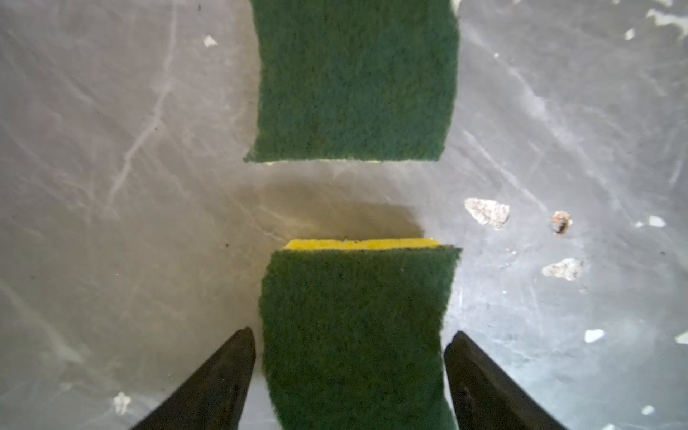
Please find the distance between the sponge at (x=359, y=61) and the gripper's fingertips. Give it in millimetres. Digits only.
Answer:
98
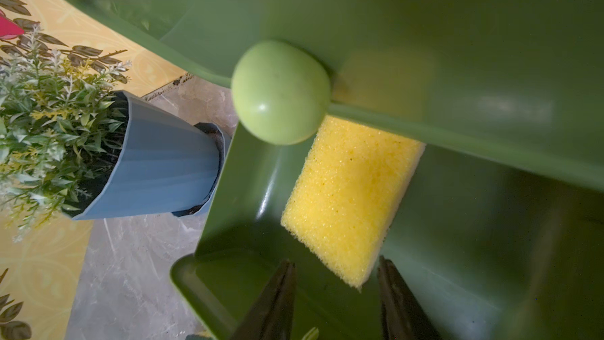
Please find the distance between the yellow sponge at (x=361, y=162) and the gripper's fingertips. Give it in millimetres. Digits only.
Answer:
61
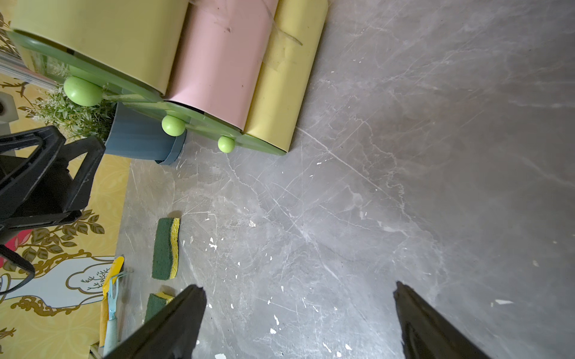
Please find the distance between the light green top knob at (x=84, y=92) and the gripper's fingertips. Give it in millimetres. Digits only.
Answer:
220
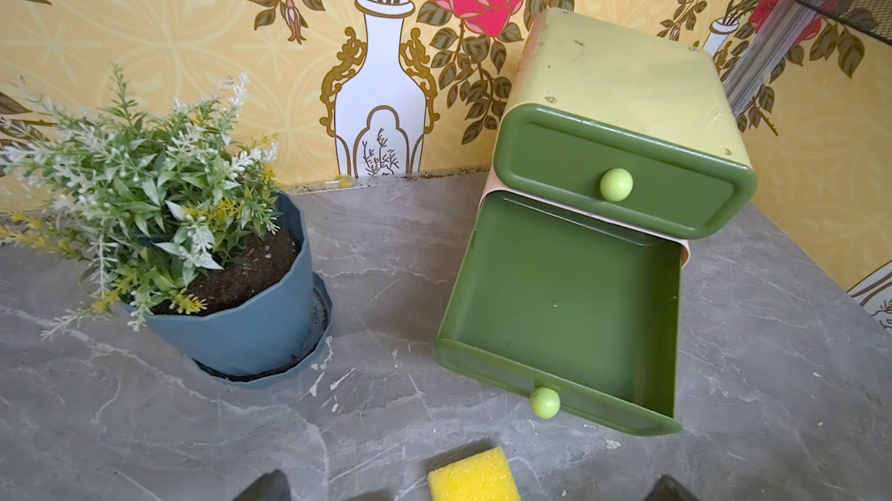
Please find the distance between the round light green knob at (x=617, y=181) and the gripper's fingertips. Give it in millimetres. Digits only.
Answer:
258
